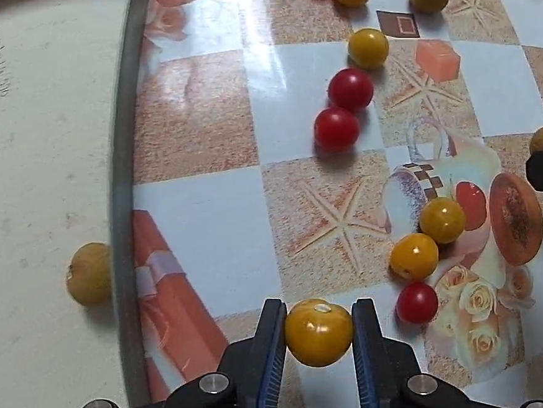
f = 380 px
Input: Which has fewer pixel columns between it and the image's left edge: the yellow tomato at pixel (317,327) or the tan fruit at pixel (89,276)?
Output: the tan fruit
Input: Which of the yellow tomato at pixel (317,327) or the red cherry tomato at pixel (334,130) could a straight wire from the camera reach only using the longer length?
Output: the red cherry tomato
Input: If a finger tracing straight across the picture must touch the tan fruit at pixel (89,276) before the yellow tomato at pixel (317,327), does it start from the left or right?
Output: left
